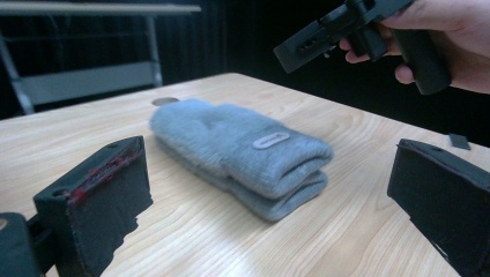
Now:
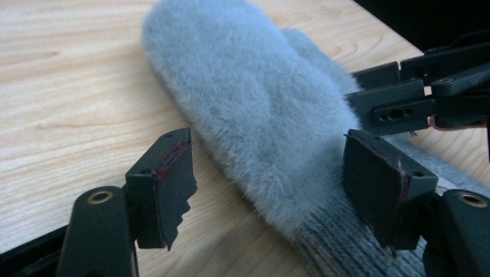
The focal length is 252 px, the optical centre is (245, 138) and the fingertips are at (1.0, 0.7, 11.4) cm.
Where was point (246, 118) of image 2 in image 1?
[197, 135]
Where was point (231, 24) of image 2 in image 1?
[186, 107]
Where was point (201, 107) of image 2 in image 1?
[177, 140]
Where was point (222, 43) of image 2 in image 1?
[183, 114]
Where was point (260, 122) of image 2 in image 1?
[203, 135]
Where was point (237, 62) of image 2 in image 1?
[190, 118]
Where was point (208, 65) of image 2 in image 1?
[178, 123]
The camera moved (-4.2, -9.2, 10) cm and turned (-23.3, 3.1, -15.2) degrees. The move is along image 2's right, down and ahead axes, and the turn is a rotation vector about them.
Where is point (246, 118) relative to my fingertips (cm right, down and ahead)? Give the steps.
Match in image 1: (197, 135)
Lens distortion: small
Corrected for the turn = (197, 135) rotated by (23.3, -3.1, 15.2) degrees = (194, 10)
Parallax in y = 10 − 118 = -108 px
Pixels from centre = 10 − 138 = -128 px
Depth = (focal length × move down − pixels from centre × move ahead) ÷ parallax = (252 × (-9.2) − (-128) × 10) ÷ (-108) = (-2318.4 − (-1280)) ÷ (-108) = -1038.4 ÷ (-108) = 9.6 cm
Right of the camera = (x − centre x) × depth ÷ focal length = (246 − 245) × 9.6 ÷ 252 = 0.0 cm
Down from the camera = (y − centre y) × depth ÷ focal length = (118 − 138) × 9.6 ÷ 252 = -0.8 cm
From the fingertips = (right, down, depth) − fingertips = (0.0, -0.8, 9.6) − (1.0, 0.7, 11.4) = (-1.0, -1.5, -1.8) cm
If I closed now, would that point be between the fingertips? no
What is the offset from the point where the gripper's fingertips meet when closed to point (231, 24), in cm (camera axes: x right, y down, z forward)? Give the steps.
Match in image 1: (186, 107)
Lens distortion: small
Corrected for the turn = (186, 107) rotated by (23.3, -3.1, 15.2) degrees = (188, -30)
Parallax in y = -30 − 24 = -54 px
Pixels from centre = -30 − 138 = -168 px
Depth = (focal length × move down − pixels from centre × move ahead) ÷ parallax = (252 × (-9.2) − (-168) × 10) ÷ (-54) = (-2318.4 − (-1680)) ÷ (-54) = -638.4 ÷ (-54) = 11.8 cm
Right of the camera = (x − centre x) × depth ÷ focal length = (231 − 245) × 11.8 ÷ 252 = -0.7 cm
Down from the camera = (y − centre y) × depth ÷ focal length = (24 − 138) × 11.8 ÷ 252 = -5.3 cm
From the fingertips = (right, down, depth) − fingertips = (-0.7, -5.3, 11.8) − (1.0, 0.7, 11.4) = (-1.7, -6.0, 0.4) cm
If I closed now, would that point be between the fingertips? no
